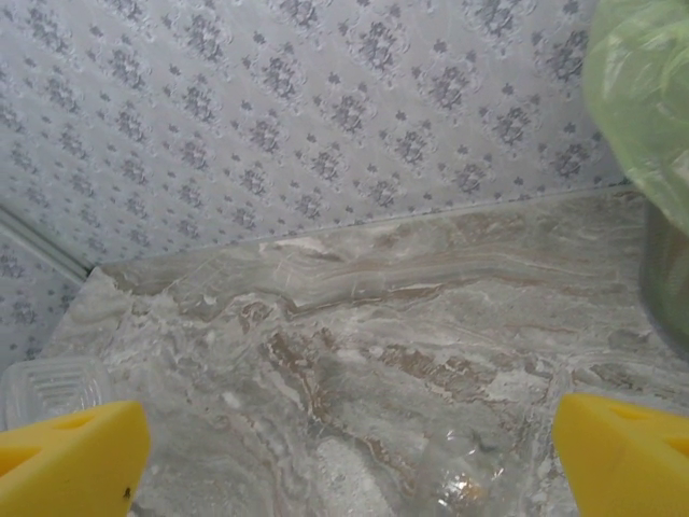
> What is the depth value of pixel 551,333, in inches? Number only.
16.1
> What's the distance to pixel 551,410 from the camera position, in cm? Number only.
36.7
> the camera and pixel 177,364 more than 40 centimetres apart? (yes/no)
yes
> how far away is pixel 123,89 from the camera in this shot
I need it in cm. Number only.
51.0
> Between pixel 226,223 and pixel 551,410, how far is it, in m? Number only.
0.526
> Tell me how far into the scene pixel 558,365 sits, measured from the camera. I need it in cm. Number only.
38.8
